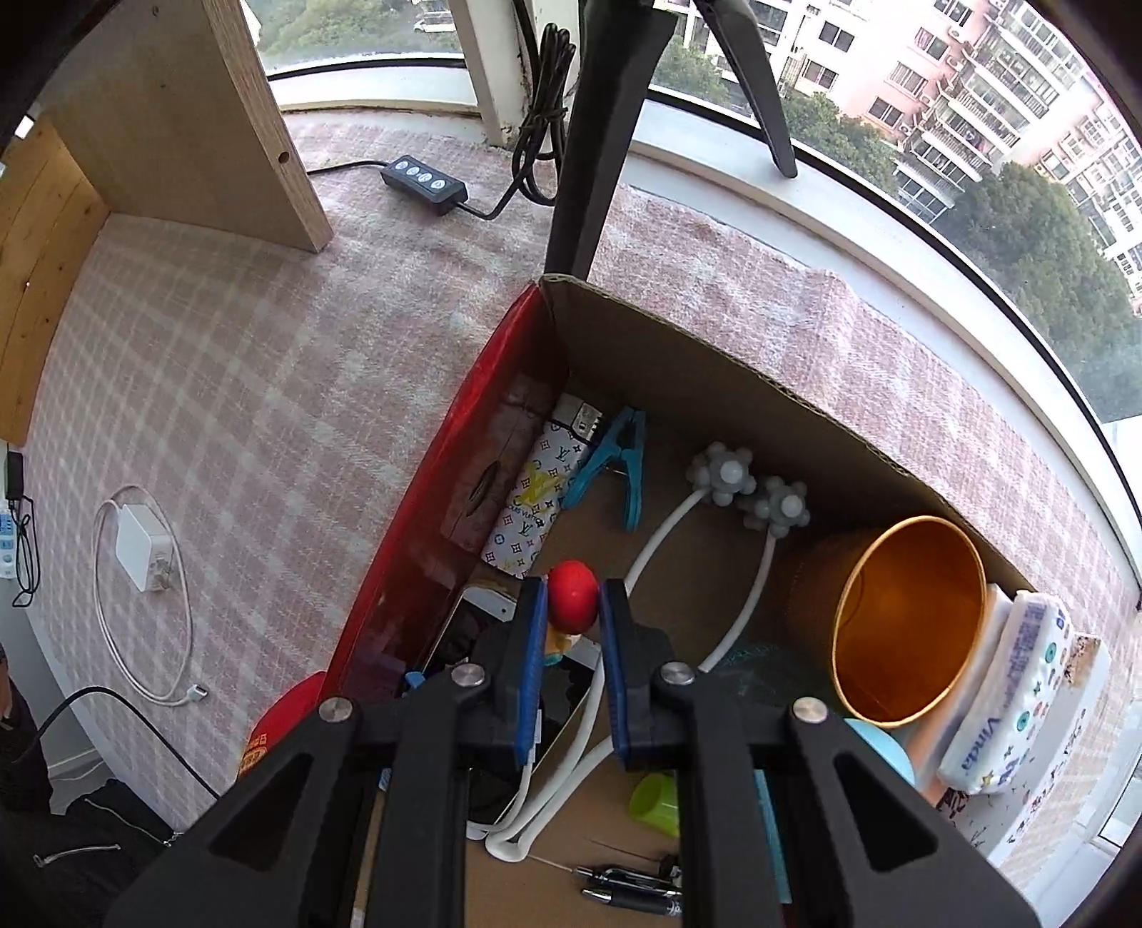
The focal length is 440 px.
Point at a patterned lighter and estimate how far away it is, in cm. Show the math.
Location: (517, 536)
Opposite edges: (500, 570), (584, 401)
Span in pixels = sqrt((584 - 500)^2 + (570 - 401)^2) = 189 px
Actual span: about 7.7 cm
Distance = focal length * actual span / span in pixels = 440 * 7.7 / 189 = 17.9 cm
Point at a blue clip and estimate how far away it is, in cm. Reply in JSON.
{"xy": [608, 449], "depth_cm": 17.5}
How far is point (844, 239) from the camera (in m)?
0.182
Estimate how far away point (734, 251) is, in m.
0.196
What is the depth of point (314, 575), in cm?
19.2
